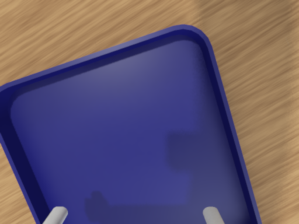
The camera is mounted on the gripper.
Operator: In this picture, how far from the camera is the spot at x=285, y=47? (Unit: mm) Roughly is fine. Write numbers in words.
Robot: two hundred one millimetres
Operator: Estimate depth: the spot at x=192, y=213. (Unit: mm) Roughly is fine. Write numbers in words.
Robot: two hundred twenty millimetres
Operator: Give me the range from the camera to the tray at x=129, y=136. (Unit: mm) Roughly is fine. Write numbers in words.
Robot: two hundred eight millimetres
Operator: At what distance from the camera does the spot at x=249, y=101 appear? (Unit: mm) Roughly is fine. Write numbers in words.
Robot: two hundred eight millimetres
Operator: Say the depth of the spot at x=13, y=138. (Unit: mm) Roughly is fine. Write numbers in words.
Robot: two hundred millimetres
Operator: Camera-to-spot at x=172, y=141 range? (Unit: mm) Roughly is fine. Write numbers in words.
Robot: two hundred nine millimetres
Operator: How far from the tray at x=129, y=136 is the spot at x=192, y=213? (Unit: mm) Roughly is fine. Write numbers in words.
Robot: one hundred nine millimetres
